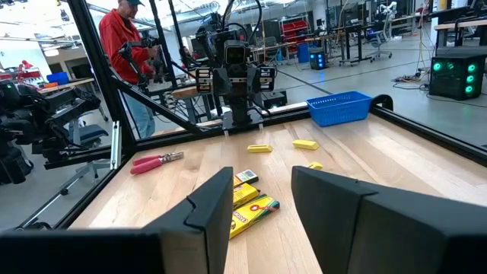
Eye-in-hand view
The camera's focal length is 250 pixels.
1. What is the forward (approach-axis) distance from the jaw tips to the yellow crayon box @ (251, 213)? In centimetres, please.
21.2 cm
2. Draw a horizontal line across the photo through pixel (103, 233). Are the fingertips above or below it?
above
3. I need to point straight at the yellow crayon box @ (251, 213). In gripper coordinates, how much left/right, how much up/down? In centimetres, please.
right 0.2 cm, down 18.4 cm
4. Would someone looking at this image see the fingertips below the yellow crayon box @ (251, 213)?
no
